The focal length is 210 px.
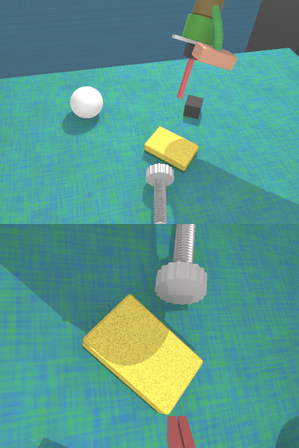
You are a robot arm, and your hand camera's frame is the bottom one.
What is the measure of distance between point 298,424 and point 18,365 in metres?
0.282

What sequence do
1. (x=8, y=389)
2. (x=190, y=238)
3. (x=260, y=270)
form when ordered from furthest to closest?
(x=260, y=270)
(x=190, y=238)
(x=8, y=389)

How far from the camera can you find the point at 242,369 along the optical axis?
225mm

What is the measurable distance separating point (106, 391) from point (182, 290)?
0.111 meters

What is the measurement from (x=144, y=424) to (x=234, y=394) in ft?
0.327

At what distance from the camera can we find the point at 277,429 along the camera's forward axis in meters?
0.219

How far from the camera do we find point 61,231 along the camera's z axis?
199mm

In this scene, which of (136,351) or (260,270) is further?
(260,270)

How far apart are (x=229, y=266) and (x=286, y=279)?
0.311ft

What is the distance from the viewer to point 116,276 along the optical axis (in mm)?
206

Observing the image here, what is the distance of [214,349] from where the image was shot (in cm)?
22.0

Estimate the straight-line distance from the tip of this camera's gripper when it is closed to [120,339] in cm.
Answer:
9.4

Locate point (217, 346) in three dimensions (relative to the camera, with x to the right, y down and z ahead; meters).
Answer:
(0.073, 0.012, 0.222)

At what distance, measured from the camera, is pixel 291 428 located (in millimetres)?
225

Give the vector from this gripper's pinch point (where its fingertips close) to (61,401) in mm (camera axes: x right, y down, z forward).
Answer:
(-79, 14, 79)

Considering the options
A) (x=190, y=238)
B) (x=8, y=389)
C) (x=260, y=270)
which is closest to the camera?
(x=8, y=389)

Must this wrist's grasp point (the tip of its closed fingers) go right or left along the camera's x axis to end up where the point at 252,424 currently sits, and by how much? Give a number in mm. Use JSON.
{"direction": "right", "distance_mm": 93}

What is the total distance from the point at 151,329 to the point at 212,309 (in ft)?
0.305

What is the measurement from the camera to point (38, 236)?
7.51 inches

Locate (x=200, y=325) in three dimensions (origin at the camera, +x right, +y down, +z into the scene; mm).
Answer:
(54, -12, 222)

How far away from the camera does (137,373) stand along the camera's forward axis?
6.36 inches

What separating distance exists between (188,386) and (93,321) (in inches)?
4.22

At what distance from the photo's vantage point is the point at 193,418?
19.3 cm

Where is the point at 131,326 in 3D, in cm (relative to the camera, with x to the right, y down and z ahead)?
(-1.5, -0.8, 17.0)

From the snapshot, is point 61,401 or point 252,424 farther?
point 252,424

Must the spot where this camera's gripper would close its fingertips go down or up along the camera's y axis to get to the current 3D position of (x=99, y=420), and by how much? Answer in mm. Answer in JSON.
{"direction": "down", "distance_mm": 31}
